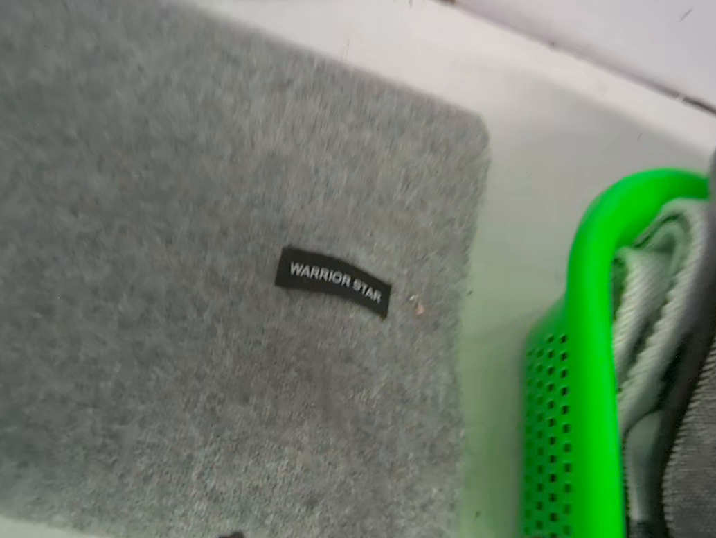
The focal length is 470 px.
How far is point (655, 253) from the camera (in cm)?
20.1
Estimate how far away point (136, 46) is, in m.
0.231
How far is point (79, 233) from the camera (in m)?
0.186
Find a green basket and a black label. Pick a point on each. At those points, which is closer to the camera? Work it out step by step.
Green basket: at (572, 511), depth ≈ 17.0 cm
Black label: at (309, 272), depth ≈ 20.1 cm
Comparison: 17.0 < 20.1
Answer: green basket
